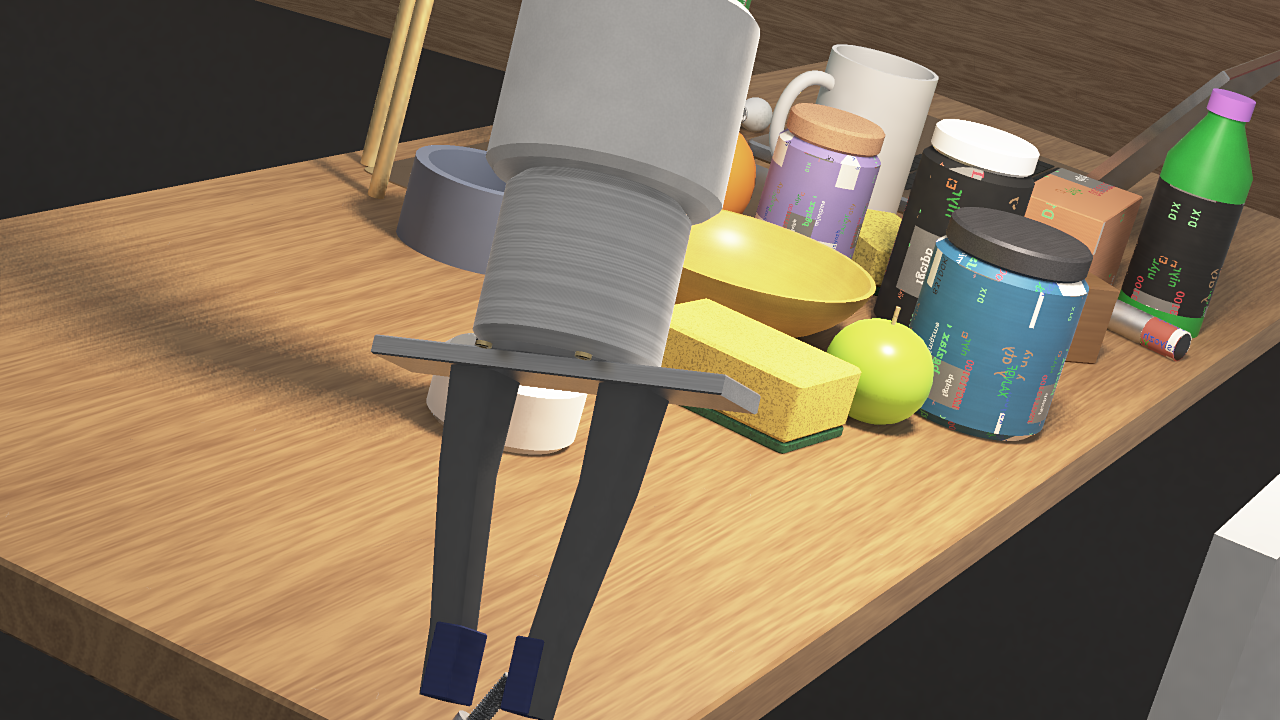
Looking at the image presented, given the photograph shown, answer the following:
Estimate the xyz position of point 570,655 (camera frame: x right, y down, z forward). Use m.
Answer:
(-0.020, 0.084, 0.781)

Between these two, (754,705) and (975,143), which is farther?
(975,143)

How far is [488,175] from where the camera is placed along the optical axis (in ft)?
5.353

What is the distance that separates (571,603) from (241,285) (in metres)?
0.692

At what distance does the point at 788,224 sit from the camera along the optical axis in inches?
67.17

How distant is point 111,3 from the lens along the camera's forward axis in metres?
4.582

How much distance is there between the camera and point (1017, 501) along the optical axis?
145.2 centimetres

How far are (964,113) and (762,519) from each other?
1148 millimetres

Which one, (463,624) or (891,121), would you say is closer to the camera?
(463,624)

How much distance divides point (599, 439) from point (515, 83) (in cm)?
10.8

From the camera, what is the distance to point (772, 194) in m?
1.713

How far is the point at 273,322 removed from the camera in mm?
1390

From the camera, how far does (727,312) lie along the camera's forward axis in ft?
4.865

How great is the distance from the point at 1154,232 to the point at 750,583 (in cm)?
71.1

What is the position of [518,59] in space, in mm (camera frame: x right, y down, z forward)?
(-36, -88, 802)

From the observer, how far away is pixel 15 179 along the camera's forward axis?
11.626 feet

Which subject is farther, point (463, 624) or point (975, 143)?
point (975, 143)
